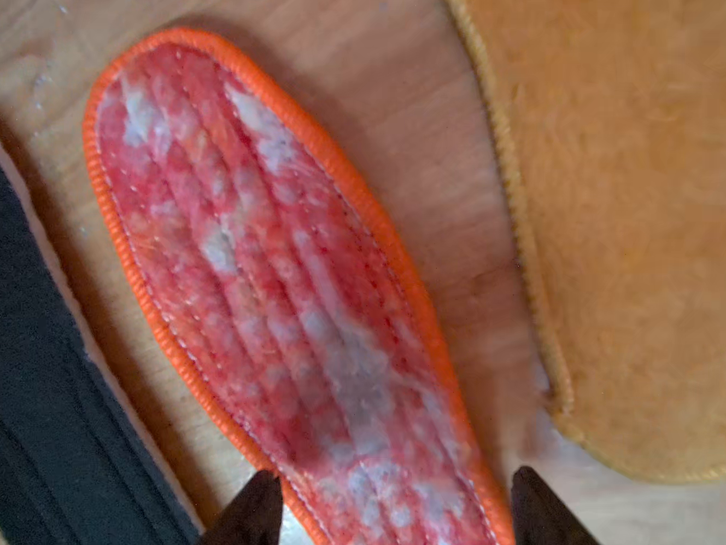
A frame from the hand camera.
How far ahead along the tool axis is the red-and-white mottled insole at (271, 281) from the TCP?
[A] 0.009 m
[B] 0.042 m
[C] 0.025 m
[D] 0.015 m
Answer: C
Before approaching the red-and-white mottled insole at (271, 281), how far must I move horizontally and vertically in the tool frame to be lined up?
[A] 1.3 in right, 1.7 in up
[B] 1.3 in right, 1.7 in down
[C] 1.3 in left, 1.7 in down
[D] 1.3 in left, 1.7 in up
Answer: D
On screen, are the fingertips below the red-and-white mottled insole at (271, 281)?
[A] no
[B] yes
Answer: B
